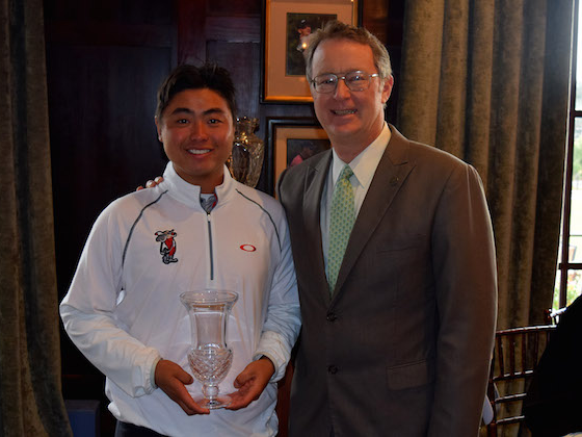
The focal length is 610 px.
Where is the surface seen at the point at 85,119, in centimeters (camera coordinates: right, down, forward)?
(-96, -47, 282)

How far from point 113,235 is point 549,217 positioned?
2.09 m

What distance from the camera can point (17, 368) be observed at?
2.66 metres

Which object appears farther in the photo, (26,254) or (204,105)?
(26,254)

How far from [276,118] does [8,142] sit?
1.20 meters

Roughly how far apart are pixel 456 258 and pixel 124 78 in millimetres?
1946

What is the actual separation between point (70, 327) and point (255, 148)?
1203 mm

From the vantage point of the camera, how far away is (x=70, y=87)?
280 cm

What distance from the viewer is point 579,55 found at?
302 cm

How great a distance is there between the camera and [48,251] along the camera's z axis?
2.71 metres

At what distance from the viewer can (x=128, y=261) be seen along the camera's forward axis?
152 cm

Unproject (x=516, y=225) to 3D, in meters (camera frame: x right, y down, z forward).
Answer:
(1.04, 0.03, 2.83)

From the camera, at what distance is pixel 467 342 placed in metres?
1.47

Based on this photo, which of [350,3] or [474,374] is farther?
[350,3]

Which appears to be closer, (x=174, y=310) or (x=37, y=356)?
(x=174, y=310)

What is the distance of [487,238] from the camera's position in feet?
4.88

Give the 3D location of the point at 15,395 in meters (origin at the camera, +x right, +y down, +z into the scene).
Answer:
(-1.23, 0.79, 2.67)

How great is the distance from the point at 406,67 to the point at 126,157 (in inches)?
53.5

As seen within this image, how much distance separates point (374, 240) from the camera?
1.53 m

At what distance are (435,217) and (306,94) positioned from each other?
4.90 ft

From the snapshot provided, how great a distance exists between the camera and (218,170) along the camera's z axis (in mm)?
1653
